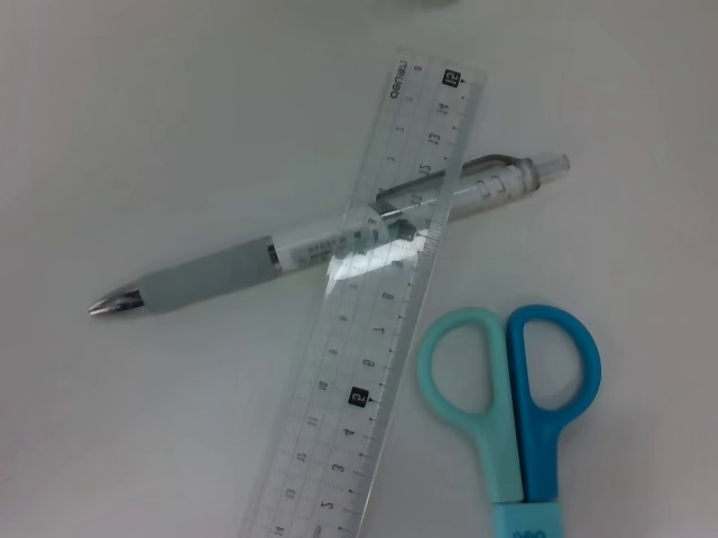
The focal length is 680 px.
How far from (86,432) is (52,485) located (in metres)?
0.017

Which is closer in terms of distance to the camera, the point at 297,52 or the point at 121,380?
the point at 121,380

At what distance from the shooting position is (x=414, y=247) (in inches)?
8.02

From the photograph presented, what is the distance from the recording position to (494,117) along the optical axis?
8.76 inches

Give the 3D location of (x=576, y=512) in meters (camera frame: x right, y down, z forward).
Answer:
(0.058, 0.067, 0.190)

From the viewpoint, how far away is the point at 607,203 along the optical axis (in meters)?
0.215

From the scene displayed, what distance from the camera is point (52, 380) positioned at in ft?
0.646

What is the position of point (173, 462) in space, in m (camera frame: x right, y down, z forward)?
(-0.054, 0.054, 0.191)

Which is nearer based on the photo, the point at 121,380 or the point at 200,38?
the point at 121,380

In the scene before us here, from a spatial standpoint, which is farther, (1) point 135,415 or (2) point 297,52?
(2) point 297,52

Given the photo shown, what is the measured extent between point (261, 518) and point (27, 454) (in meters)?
0.068

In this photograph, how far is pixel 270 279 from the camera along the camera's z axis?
0.205 metres

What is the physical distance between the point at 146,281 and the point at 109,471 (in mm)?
54

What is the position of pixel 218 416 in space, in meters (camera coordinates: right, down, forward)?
(-0.042, 0.042, 0.195)

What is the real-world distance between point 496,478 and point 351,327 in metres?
0.058

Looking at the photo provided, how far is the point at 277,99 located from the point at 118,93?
2.02 inches

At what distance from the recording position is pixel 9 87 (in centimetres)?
22.1

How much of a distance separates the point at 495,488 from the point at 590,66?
0.139 metres

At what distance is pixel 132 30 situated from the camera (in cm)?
22.8

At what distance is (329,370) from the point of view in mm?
195

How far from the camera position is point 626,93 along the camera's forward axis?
0.225 m
